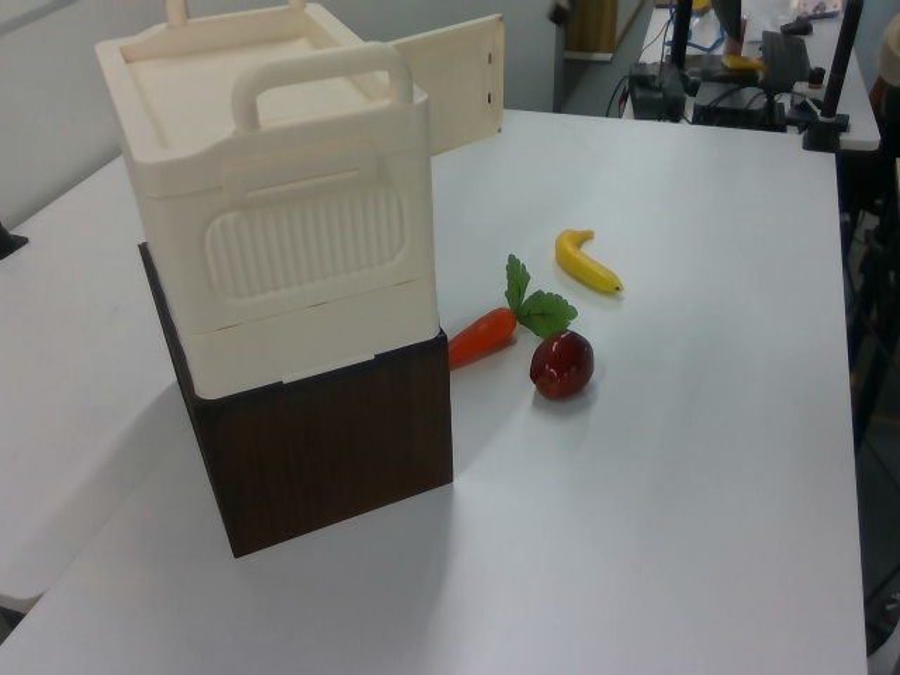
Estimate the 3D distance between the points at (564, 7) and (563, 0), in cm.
0.9
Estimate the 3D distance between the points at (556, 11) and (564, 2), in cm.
1.6
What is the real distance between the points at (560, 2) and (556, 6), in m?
0.007
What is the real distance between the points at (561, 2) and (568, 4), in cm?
1.0
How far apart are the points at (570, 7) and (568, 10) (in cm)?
0.4
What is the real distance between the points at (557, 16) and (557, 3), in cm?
1.5
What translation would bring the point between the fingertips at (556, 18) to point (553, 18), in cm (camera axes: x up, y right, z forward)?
-0.2, -0.4, -0.6
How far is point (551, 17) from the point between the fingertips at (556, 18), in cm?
0.8
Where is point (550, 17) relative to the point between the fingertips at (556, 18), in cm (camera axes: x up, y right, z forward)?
0.0, -0.8, -0.5
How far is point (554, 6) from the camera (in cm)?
104.7
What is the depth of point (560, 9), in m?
1.046
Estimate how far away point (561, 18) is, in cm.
105.9
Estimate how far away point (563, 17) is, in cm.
105.8
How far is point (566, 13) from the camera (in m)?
1.053
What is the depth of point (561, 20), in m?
1.060
